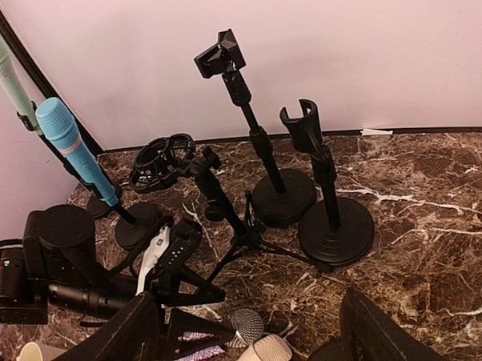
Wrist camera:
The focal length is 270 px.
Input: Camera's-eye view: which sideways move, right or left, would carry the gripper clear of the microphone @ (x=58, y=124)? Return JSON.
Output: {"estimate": "right"}
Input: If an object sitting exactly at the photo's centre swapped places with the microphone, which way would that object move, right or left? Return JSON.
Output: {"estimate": "left"}
